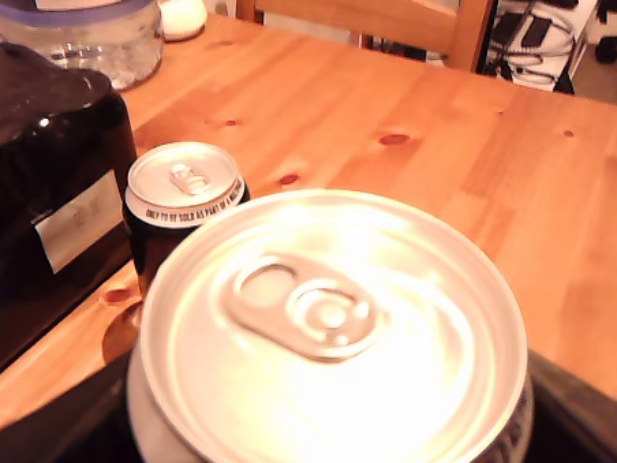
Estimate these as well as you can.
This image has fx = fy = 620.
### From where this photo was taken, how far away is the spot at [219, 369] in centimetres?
8.1

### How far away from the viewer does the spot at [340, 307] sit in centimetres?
8.7

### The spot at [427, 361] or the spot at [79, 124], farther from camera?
spot at [79, 124]

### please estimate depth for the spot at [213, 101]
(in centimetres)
58.5

